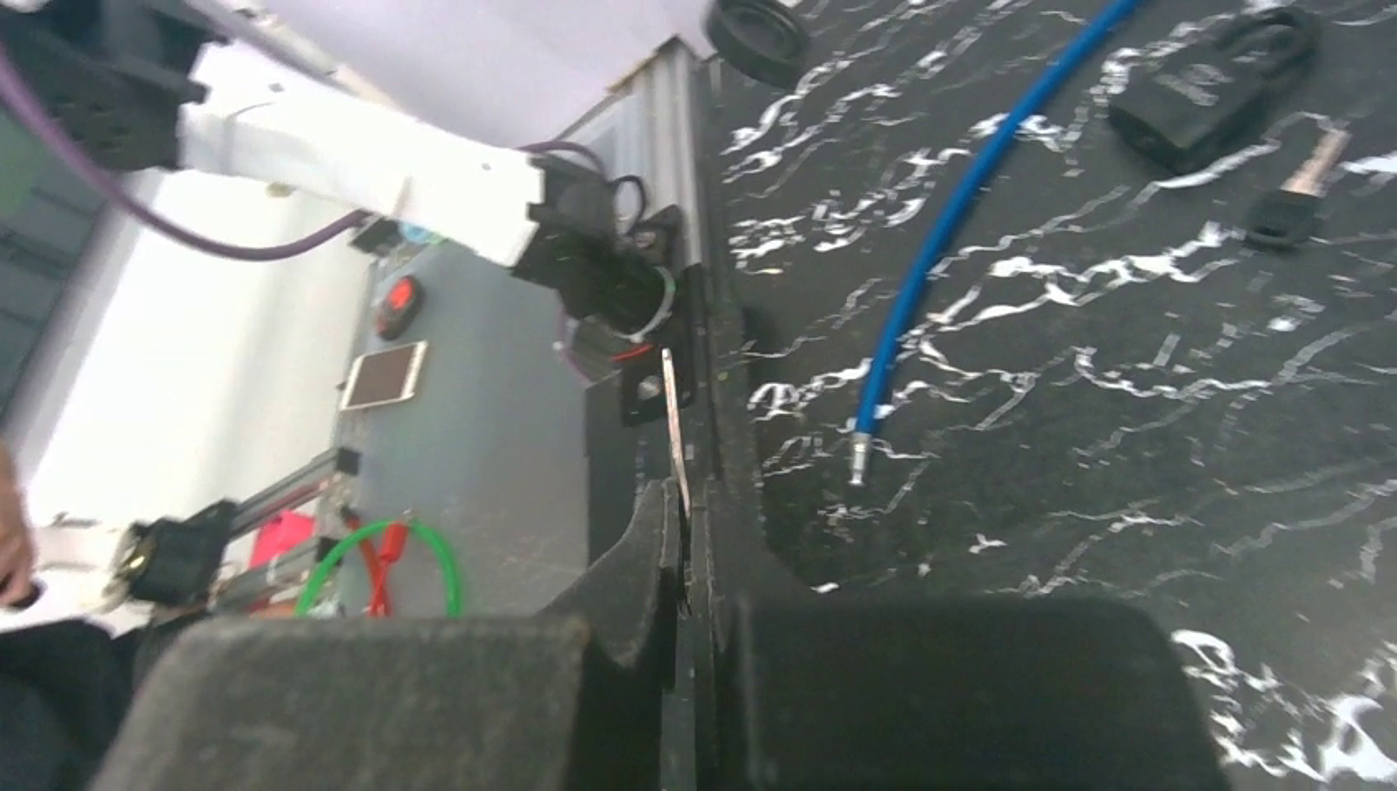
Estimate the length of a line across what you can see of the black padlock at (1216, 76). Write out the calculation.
True span ≈ 5.3 cm
Edges: (1196, 45), (1253, 132)
Span in the image = √((1253 − 1196)² + (132 − 45)²) = 104 px
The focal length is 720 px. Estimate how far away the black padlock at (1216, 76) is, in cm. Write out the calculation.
Depth = focal length × true span / span in the image = 720 × 5.3 / 104 = 36.7 cm
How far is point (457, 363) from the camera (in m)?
0.78
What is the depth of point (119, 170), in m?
0.37
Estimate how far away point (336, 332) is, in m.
2.50
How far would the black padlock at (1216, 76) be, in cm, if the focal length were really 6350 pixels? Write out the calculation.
Depth = focal length × true span / span in the image = 6350 × 5.3 / 104 = 323.6 cm
